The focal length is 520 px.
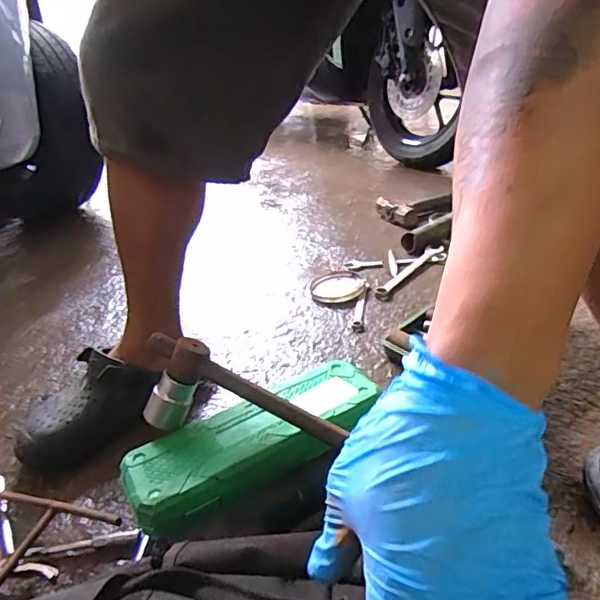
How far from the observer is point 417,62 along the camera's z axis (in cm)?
151.2

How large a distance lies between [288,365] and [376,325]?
0.578 feet

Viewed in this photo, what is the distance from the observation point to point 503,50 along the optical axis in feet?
0.720

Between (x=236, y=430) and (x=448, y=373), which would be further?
(x=236, y=430)

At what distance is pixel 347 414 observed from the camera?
563 mm

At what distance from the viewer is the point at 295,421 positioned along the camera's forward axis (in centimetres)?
54.9

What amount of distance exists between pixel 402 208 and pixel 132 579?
3.431 feet

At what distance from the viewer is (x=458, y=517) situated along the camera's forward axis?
7.54 inches

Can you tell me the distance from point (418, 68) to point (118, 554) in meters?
1.458

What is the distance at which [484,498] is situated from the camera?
0.644ft

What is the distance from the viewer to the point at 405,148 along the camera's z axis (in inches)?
63.26

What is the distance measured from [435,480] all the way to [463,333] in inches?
2.25

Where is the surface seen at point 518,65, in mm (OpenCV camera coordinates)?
(89, -96, 212)

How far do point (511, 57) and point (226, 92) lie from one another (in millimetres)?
324

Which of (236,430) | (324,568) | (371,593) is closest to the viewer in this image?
(371,593)

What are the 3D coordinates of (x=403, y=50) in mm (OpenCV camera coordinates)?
(303, -731, 1517)

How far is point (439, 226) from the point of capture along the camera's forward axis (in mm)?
1114

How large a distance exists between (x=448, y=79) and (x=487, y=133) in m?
1.503

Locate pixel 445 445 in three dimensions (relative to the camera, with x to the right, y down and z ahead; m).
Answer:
(0.055, 0.055, 0.196)

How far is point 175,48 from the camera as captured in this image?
45.4cm

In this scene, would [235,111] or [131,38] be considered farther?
[235,111]

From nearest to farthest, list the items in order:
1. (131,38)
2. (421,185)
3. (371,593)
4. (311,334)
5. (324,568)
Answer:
(371,593) < (324,568) < (131,38) < (311,334) < (421,185)

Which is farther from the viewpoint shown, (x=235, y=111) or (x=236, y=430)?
(x=236, y=430)
